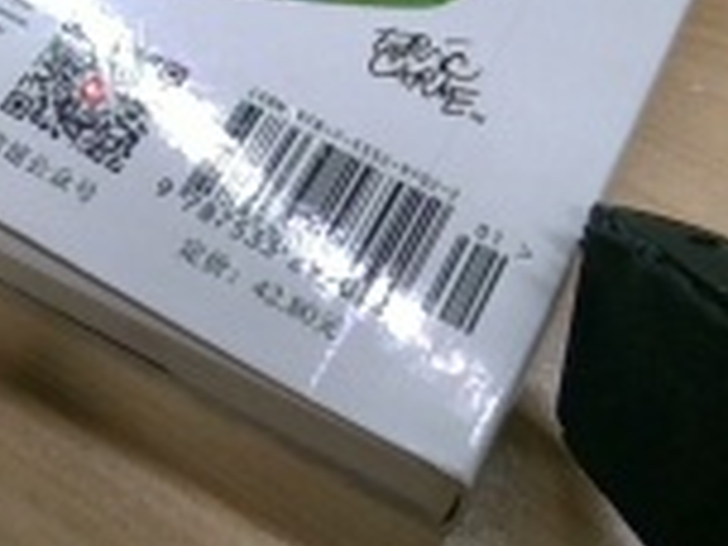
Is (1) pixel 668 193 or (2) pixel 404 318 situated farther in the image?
(1) pixel 668 193

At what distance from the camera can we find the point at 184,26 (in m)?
0.110

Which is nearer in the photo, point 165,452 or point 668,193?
point 165,452

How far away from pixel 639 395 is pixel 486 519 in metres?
0.028

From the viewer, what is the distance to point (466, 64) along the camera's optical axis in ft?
0.331

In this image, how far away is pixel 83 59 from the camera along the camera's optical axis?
11.0cm

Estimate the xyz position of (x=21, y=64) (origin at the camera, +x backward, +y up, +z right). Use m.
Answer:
(-0.109, 0.023, -0.037)

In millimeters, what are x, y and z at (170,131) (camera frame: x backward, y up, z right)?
(-106, 15, -20)

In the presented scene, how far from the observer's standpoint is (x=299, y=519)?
0.108 meters

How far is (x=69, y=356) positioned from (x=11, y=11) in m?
0.039

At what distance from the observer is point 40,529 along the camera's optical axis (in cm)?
10.4

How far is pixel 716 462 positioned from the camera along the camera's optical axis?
80mm

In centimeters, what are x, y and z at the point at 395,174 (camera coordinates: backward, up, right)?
(-9.5, 0.9, 0.2)

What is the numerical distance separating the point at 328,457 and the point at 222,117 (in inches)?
1.45

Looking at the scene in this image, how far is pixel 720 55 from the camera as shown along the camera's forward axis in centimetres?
14.2

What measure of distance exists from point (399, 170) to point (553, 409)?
0.117 ft

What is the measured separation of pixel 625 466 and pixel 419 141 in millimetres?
32

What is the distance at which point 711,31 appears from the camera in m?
0.143

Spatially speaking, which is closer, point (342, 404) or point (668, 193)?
point (342, 404)

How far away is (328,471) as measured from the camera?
11.0cm

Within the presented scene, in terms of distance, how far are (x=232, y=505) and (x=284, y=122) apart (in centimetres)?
4.0
